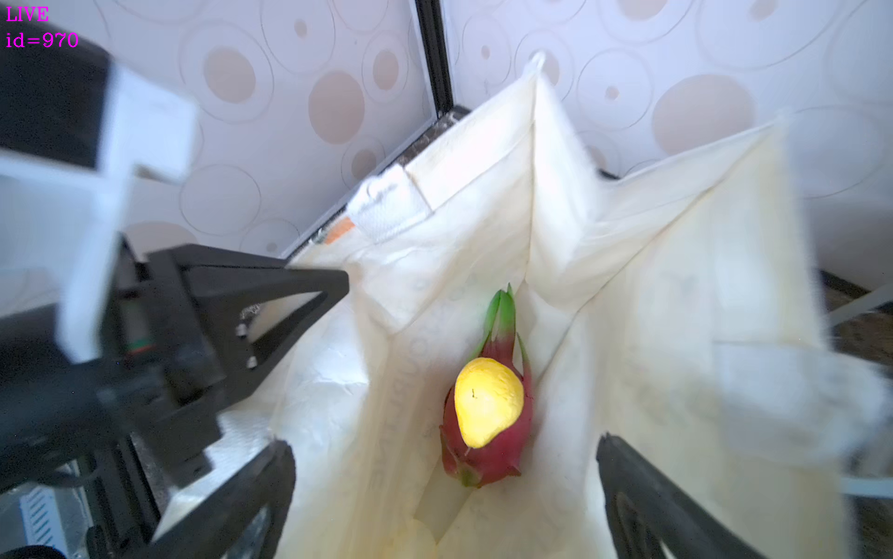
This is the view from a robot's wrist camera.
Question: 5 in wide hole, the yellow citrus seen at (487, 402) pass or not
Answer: yes

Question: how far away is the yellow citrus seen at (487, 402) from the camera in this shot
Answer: 9.2 in

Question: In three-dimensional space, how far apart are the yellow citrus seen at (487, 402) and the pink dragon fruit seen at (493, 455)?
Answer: 2.3 in

